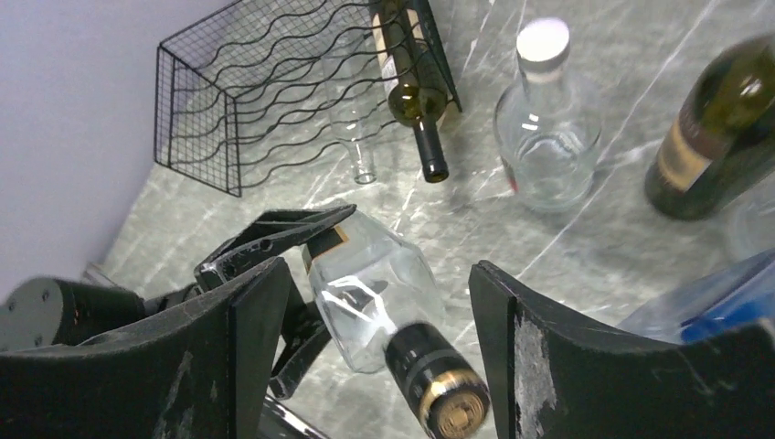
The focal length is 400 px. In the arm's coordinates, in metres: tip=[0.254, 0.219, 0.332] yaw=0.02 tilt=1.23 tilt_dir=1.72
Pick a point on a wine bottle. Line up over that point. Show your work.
Wine bottle: pixel (415, 86)
Going straight down, the gripper lands at: (494, 324)
Gap right in the image ≈ -0.061 m
Gap up in the image ≈ 0.272 m
Image right, in the arm's axes = (cos(yaw), sin(yaw)) = (cos(0.02), sin(0.02)) = (1.000, 0.020)
Image up, in the arm's axes = (-sin(yaw), cos(yaw)) = (-0.020, 1.000)
Move = gap right · image right + gap up · image up = -0.061 · (1.000, 0.020) + 0.272 · (-0.020, 1.000) = (-0.066, 0.271) m
Target = tip + move = (0.254, 0.219) + (-0.066, 0.271) = (0.188, 0.490) m
Distance to move = √((-0.066)² + 0.271²) = 0.279 m
Lined up before moving (within 0.02 m)? 0.279 ≥ 0.02, so no
